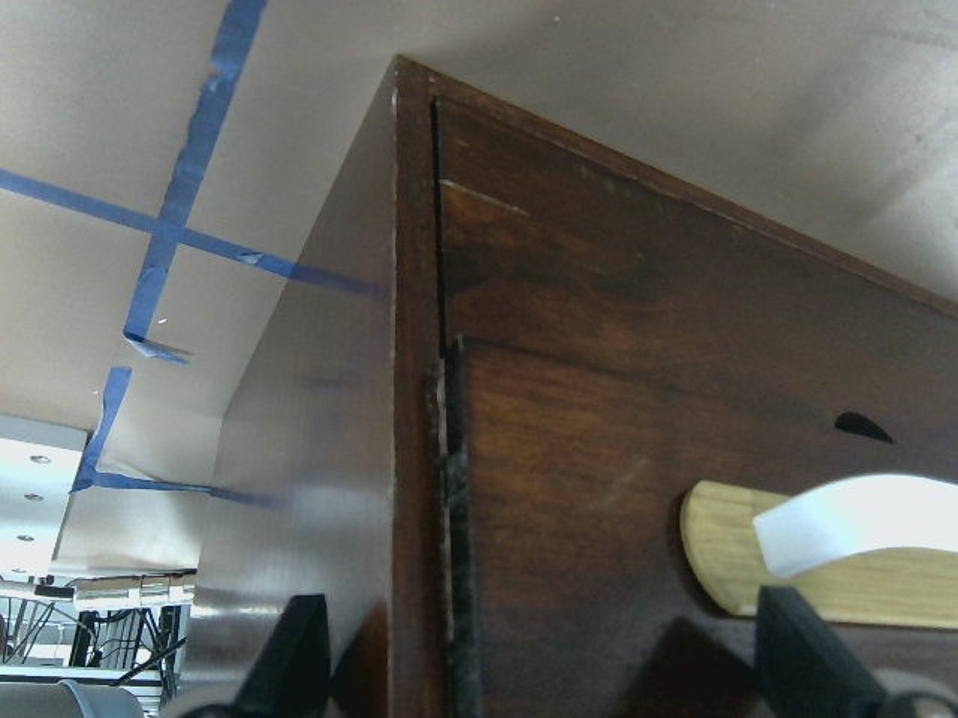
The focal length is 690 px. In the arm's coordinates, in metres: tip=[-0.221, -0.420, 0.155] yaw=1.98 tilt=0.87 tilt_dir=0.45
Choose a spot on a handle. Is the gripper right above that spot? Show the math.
Handle: pixel (868, 524)
Spot straight below the gripper: (492, 151)
Error right in the image: about 0.081 m
Error up in the image: about 0.006 m (measured parallel to the ground, though from here the point appears below the landing spot)
Image right, in the arm's axes = (cos(yaw), sin(yaw)) = (cos(1.98), sin(1.98)) = (-0.398, 0.917)
Image up, in the arm's axes = (-sin(yaw), cos(yaw)) = (-0.917, -0.398)
Move = error right * image right + error up * image up = 0.081 * (-0.398, 0.917) + 0.006 * (-0.917, -0.398) = (-0.038, 0.072) m
Target = tip + move = (-0.221, -0.420) + (-0.038, 0.072) = (-0.259, -0.348) m
Distance to move = sqrt((-0.038)^2 + 0.072^2) = 0.081 m
Lined up (within 0.02 m)? 0.081 >= 0.02, so no
